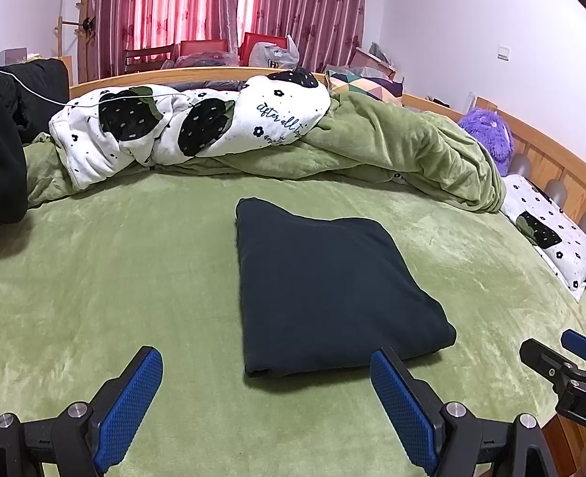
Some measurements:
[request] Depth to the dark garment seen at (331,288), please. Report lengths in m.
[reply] 0.361 m
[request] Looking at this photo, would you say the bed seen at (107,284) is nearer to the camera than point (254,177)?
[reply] yes
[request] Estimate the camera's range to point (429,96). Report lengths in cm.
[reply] 166.4 cm
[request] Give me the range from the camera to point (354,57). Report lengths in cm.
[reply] 216.7 cm
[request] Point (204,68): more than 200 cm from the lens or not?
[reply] no
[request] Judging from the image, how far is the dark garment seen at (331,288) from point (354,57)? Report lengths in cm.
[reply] 252.9 cm
